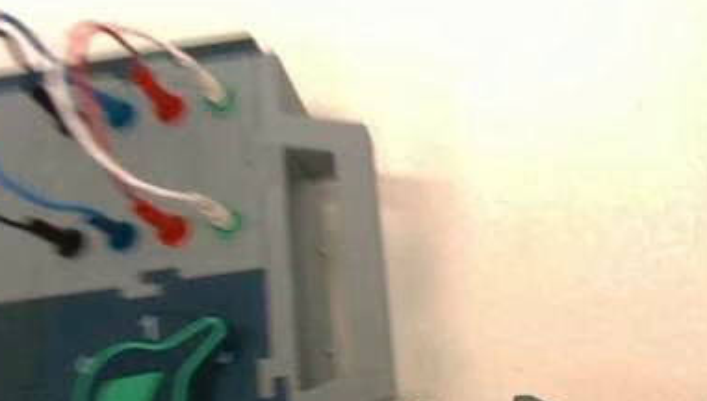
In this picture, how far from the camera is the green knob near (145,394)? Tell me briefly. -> Somewhere near 29.8 cm.
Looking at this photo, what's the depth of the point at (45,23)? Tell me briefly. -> 50.1 cm or so.
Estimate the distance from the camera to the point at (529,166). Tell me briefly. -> Approximately 41.6 cm.
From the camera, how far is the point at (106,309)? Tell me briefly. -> It's roughly 33.3 cm from the lens.
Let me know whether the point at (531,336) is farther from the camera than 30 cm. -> Yep
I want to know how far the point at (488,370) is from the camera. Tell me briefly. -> About 38.3 cm.
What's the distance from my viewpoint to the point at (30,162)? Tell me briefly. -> Maybe 36.4 cm.
